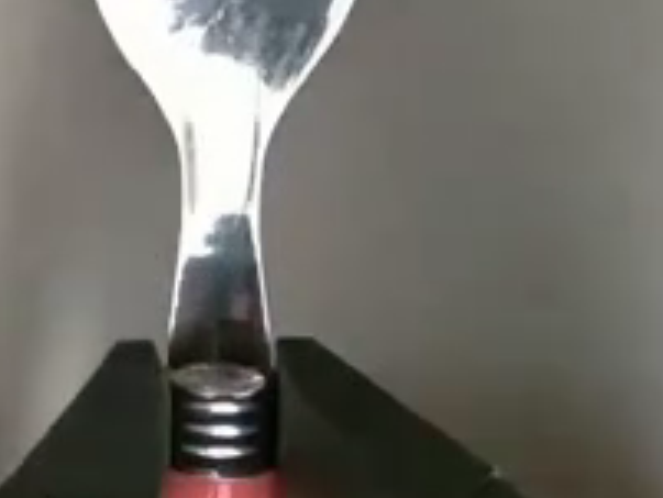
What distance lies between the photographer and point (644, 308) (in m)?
0.271

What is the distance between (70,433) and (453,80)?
0.164 metres

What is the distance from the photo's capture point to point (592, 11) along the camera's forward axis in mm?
226

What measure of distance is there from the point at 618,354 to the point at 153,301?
0.372 feet

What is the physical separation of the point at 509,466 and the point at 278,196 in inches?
4.14

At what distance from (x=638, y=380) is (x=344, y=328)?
0.076 m

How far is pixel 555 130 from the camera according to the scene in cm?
24.0

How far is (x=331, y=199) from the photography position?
0.789ft

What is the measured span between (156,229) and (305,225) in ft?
0.109

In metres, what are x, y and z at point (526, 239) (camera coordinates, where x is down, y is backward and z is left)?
(-0.003, -0.255, -0.042)

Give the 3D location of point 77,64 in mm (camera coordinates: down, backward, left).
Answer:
(-38, -213, 52)

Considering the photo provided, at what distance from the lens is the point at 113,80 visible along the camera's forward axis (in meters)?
0.216

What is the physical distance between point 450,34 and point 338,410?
147 mm

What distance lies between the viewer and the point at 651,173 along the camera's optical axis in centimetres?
25.0

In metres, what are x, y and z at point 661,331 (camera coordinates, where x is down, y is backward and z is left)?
(0.019, -0.275, -0.076)

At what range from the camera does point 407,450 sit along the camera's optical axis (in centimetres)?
8.3

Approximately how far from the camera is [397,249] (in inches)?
9.87

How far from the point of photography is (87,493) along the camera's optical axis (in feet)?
0.230
